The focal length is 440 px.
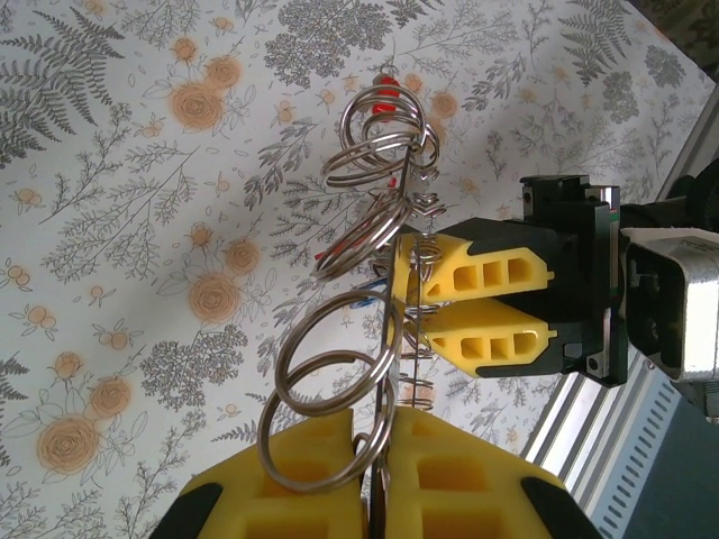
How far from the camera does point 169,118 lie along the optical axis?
38.1 centimetres

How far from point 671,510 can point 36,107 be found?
2.283 feet

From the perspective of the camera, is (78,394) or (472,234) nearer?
(472,234)

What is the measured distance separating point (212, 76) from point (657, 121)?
51.5cm

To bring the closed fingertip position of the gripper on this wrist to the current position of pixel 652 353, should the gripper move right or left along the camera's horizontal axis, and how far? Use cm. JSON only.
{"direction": "right", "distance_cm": 10.5}

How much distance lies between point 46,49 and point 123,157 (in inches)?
4.38

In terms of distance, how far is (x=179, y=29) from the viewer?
39.8cm

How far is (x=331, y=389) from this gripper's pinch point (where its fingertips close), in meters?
0.291

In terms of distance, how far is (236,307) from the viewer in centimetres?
36.8

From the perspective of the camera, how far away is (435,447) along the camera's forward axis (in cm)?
7.3

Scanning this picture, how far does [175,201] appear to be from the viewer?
370mm

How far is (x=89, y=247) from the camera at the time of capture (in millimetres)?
347

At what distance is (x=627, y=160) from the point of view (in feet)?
1.660

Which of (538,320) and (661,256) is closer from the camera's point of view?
(661,256)

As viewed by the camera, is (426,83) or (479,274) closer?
(479,274)

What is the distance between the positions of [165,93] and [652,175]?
53.3cm

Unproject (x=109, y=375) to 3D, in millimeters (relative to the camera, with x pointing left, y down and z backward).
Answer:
(196, 81, -335)

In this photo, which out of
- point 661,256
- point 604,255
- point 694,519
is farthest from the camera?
point 694,519

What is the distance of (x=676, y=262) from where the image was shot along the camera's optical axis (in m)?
0.136

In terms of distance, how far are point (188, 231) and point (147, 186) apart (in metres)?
0.051

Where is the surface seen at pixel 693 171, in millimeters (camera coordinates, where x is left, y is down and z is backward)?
(-404, -121, -530)

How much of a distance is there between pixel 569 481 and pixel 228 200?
1.352 ft

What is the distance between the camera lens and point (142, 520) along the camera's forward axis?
32.4 cm

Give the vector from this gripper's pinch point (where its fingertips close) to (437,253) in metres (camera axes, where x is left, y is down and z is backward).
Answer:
(-0.031, -0.042, -0.102)

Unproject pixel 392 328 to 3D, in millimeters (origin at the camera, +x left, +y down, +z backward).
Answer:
(-5, 10, -79)

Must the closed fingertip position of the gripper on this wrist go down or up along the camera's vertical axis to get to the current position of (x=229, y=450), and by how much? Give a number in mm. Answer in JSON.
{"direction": "down", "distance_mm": 110}

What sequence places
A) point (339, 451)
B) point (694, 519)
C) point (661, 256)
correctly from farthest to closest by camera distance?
point (694, 519) > point (661, 256) > point (339, 451)
